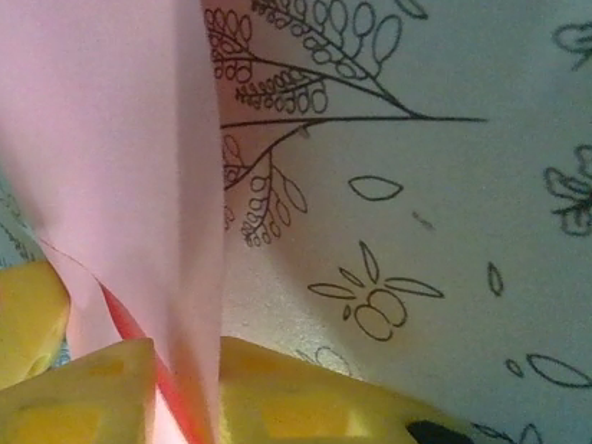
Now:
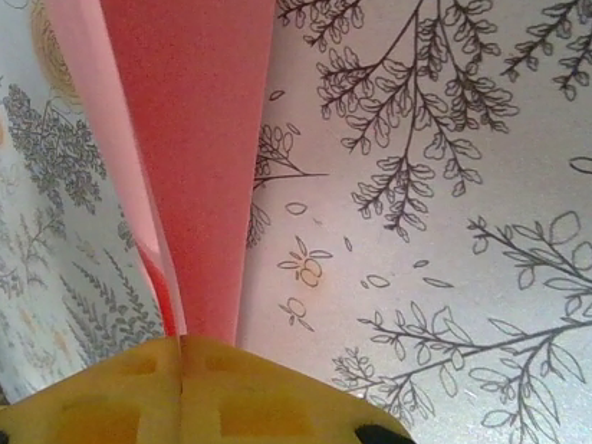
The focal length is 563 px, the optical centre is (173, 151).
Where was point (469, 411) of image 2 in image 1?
out of view
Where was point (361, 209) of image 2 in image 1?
[565, 210]
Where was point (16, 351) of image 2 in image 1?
out of view
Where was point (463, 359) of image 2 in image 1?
out of view
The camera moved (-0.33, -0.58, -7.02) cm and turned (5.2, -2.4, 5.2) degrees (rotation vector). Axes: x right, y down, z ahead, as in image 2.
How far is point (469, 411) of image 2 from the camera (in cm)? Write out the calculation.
Match in image 1: out of view, so can't triangulate
Depth by eye: about 11.2 cm
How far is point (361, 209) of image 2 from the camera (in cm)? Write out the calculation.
Match in image 1: (565, 210)
Lens distortion: small
Without the rotation = (565, 210) rotated by (-5.2, 2.4, -5.2) degrees = (612, 226)
Parallax in x = 612 - 361 = 251 px
Pixels from centre = 612 - 173 = 439 px
Depth = (focal length * move right - pixels from centre * move ahead) / parallax = (563 * (-0.33) - 439 * (-7.02)) / 251 = (-185.79 - (-3081.78)) / 251 = 2895.99 / 251 = 11.5 cm
